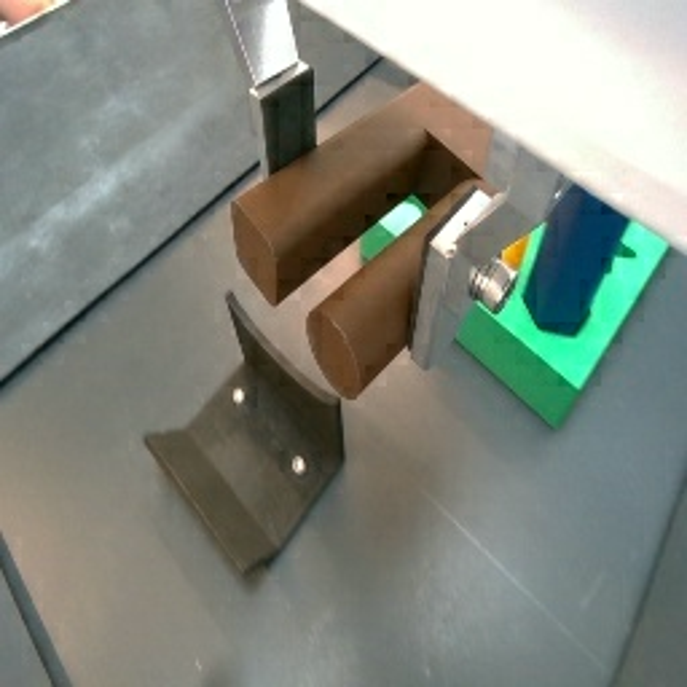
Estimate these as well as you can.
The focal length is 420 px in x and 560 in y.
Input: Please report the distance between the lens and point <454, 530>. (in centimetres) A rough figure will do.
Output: 32cm
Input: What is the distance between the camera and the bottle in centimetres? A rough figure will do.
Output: not in frame
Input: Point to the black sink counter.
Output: no black sink counter in view
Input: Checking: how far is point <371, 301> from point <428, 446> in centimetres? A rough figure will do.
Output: 24cm
